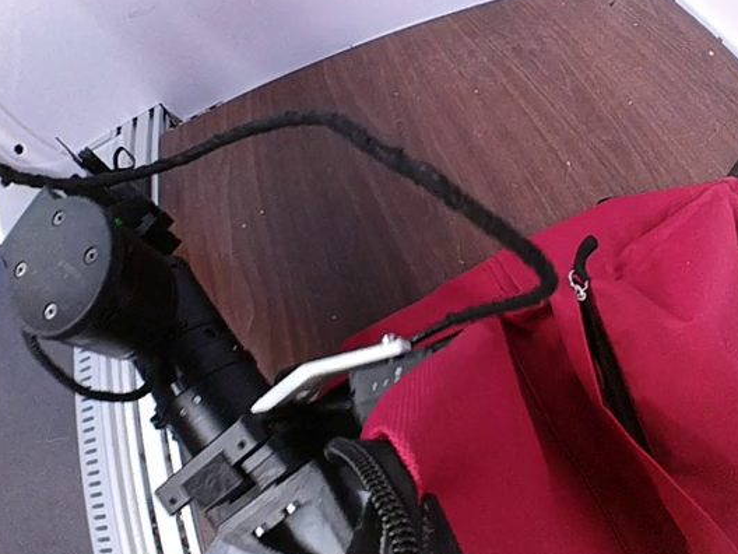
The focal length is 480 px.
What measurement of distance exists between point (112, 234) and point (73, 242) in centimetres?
1.8

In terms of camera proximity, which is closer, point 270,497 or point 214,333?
point 270,497

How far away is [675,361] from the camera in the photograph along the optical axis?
26.3cm

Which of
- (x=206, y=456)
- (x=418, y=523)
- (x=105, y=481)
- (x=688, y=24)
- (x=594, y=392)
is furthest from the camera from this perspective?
(x=688, y=24)

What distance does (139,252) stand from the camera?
0.594 feet

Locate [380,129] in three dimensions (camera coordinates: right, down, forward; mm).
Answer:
(11, -150, 469)

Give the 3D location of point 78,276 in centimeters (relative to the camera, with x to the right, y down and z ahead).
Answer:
(-10.7, 0.1, 15.3)

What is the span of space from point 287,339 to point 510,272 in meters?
0.191

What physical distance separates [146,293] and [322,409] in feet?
0.307

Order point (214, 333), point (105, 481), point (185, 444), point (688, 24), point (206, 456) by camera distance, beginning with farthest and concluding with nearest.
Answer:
1. point (688, 24)
2. point (105, 481)
3. point (214, 333)
4. point (185, 444)
5. point (206, 456)

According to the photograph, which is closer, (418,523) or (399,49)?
(418,523)

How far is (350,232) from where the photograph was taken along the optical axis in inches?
16.72

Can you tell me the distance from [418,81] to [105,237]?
0.412 m

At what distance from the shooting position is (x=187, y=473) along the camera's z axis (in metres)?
0.176

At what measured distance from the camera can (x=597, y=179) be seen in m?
0.384

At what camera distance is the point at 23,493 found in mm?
394

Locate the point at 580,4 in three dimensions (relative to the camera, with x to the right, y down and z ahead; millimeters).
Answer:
(265, -343, 489)

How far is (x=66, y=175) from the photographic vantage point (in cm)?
21.7

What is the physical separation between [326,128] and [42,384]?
434mm

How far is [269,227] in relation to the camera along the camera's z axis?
451 millimetres

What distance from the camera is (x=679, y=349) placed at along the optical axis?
0.864ft

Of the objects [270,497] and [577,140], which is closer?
[270,497]

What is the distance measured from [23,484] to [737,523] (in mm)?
651
